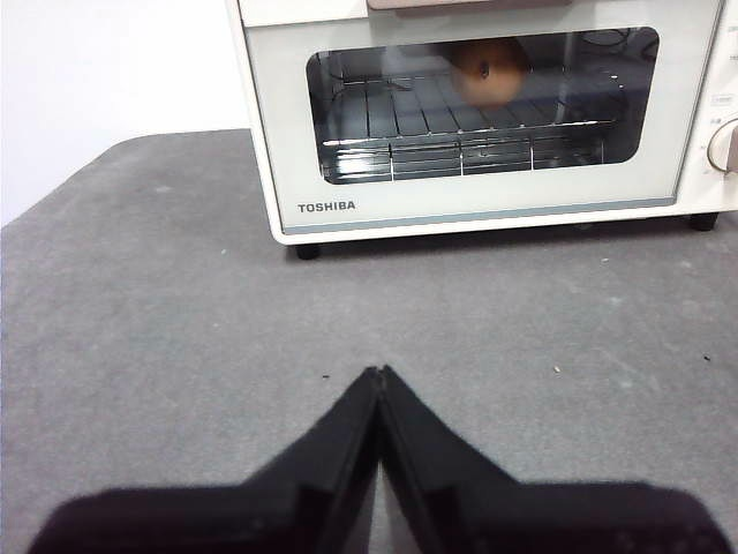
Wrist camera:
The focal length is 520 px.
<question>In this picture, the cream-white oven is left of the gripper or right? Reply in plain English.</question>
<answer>Easy: right.</answer>
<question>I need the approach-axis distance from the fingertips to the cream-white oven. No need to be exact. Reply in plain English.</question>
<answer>Close to 27 centimeters.</answer>
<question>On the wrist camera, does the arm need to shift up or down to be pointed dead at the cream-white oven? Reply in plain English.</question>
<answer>That's a move up.</answer>
